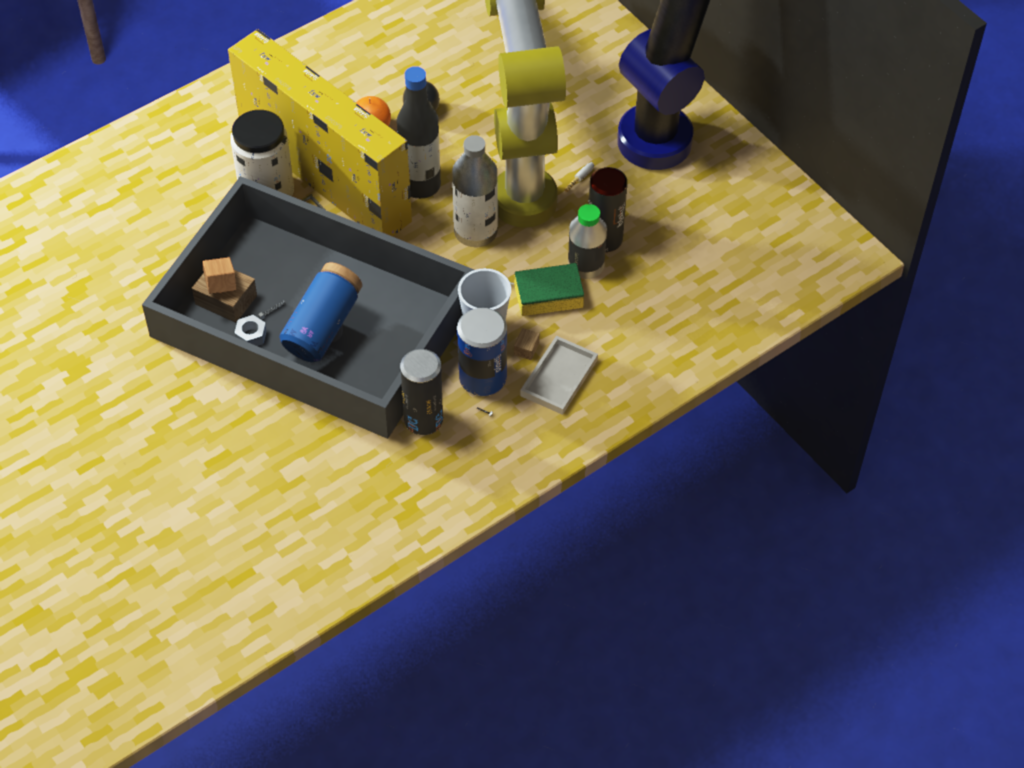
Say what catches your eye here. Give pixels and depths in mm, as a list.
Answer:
- block [219,275]: 2700 mm
- jar [321,312]: 2660 mm

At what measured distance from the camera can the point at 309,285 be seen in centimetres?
279.3

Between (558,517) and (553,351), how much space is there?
2.061 ft

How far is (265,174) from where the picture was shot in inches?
110.37

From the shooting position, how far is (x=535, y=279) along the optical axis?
2.764 metres

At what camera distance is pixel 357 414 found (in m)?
2.634

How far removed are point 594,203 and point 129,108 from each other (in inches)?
55.24

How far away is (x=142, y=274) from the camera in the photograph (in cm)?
280.6

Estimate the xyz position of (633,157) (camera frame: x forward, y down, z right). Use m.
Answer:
(2.914, -0.337, 0.181)

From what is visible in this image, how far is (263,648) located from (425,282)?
23.75 inches

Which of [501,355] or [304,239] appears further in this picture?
[304,239]

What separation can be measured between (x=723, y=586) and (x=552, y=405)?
0.698 m

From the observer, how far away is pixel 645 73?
110.03 inches

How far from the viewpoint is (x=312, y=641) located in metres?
2.477

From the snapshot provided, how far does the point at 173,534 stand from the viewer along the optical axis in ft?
8.400

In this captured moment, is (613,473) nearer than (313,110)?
No

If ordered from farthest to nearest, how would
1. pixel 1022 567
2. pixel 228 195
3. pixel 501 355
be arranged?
pixel 1022 567 > pixel 228 195 > pixel 501 355

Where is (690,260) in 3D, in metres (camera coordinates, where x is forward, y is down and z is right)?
(2.827, -0.178, 0.258)
